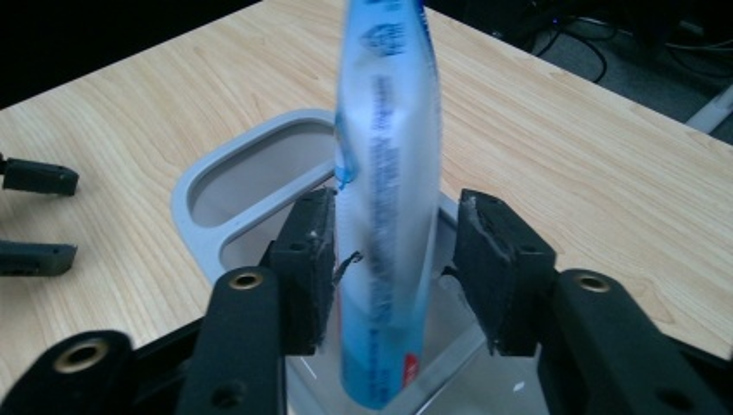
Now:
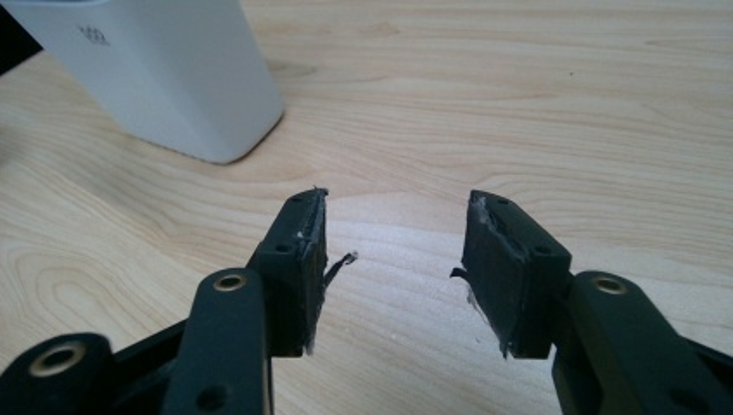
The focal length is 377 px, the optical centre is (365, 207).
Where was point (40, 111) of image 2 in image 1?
[149, 170]
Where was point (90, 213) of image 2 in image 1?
out of view
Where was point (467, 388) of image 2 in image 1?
out of view
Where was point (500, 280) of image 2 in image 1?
on the gripper
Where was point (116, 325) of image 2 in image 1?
out of view
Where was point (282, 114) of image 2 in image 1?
out of view
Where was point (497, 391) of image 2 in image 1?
out of view
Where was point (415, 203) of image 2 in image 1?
out of view
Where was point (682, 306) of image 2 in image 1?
out of view
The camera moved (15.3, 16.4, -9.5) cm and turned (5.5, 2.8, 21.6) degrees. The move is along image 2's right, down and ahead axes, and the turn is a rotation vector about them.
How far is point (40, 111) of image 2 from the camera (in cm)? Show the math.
In image 1: (149, 170)
Lens distortion: small
Corrected for the turn = (149, 170) rotated by (-5.5, -2.8, -21.6) degrees = (131, 293)
Disparity in y = 293 − 111 = 182 px
Pixels from centre = 293 − 207 = 86 px
Depth = (focal length × move down − pixels from centre × move ahead) ÷ disparity = (377 × 16.4 − 86 × (-9.5)) ÷ 182 = (6182.8 − (-817)) ÷ 182 = 6999.8 ÷ 182 = 38.5 cm
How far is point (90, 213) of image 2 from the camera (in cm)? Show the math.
In image 1: out of view, so can't triangulate
Depth by eye ≈ 25.6 cm
